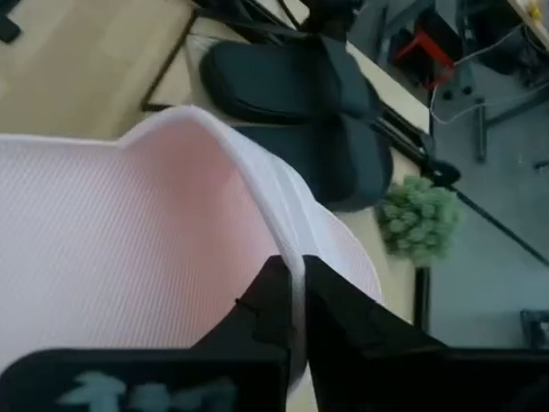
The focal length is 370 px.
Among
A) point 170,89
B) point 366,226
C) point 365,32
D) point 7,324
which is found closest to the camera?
point 7,324

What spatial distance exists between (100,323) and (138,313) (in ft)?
0.043

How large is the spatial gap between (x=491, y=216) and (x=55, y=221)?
3.068 metres

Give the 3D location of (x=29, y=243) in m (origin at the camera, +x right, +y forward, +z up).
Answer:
(-0.086, 0.124, -0.013)

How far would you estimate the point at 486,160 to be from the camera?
293.5 cm

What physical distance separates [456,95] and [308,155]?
10.060 feet

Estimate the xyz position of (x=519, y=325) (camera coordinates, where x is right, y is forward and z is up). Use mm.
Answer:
(1630, 2500, -795)

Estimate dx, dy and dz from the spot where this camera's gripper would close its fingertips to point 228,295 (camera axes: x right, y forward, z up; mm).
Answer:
(-22, 26, -14)

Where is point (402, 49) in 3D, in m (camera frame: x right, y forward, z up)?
(0.815, 2.393, 1.001)

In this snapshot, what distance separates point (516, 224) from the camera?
291.8 cm

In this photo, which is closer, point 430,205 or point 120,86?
point 120,86

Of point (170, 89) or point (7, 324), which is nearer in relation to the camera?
point (7, 324)

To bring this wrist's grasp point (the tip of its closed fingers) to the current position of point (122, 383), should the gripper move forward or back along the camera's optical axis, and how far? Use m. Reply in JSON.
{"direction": "back", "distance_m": 0.076}

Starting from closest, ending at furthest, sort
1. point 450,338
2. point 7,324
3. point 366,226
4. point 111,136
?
point 7,324 → point 111,136 → point 366,226 → point 450,338

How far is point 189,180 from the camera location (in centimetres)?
14.4

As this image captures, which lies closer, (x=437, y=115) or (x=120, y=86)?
(x=120, y=86)

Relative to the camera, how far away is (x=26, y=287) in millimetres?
120

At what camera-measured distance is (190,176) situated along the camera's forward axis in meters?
0.143

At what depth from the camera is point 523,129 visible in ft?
11.584

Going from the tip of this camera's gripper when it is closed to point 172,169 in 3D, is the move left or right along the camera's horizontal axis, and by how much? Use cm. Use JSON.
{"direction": "left", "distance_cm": 4.6}

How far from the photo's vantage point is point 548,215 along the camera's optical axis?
329.6 cm

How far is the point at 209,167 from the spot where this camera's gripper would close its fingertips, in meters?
0.055

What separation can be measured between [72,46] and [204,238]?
424 mm

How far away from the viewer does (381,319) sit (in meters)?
0.066

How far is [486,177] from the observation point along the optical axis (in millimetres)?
2864

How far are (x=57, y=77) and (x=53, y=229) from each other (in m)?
0.374

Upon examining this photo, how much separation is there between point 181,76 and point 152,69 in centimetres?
4.1
